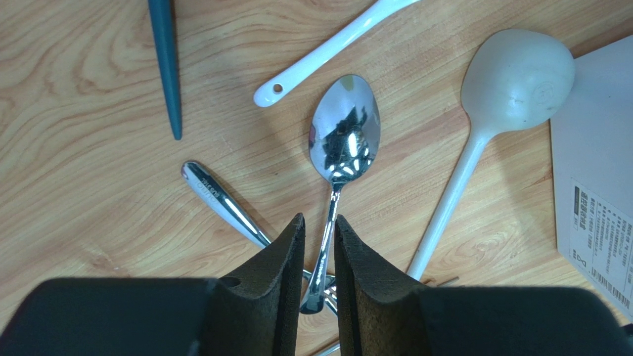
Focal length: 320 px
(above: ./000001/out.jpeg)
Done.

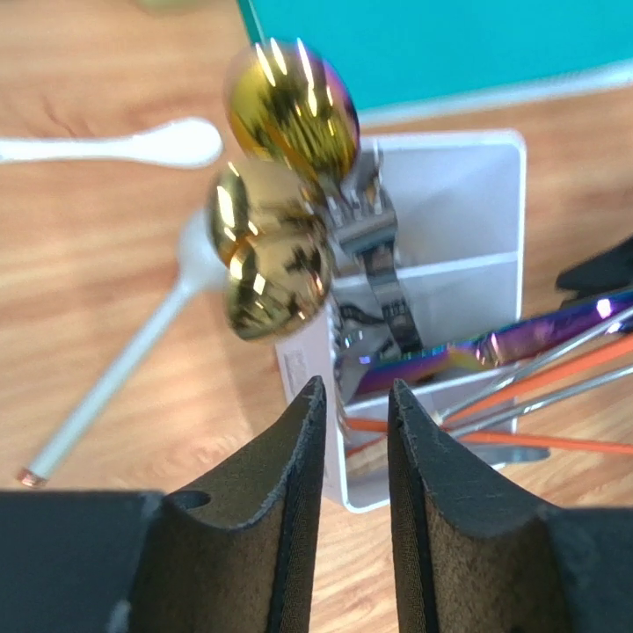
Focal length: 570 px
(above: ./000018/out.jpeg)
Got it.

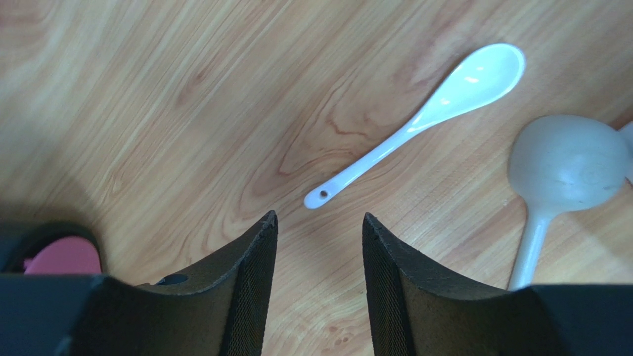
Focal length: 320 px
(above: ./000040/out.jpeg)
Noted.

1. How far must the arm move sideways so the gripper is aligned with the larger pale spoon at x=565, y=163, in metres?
0.109 right
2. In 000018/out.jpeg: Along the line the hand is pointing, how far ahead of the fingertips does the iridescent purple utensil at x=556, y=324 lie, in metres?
0.087
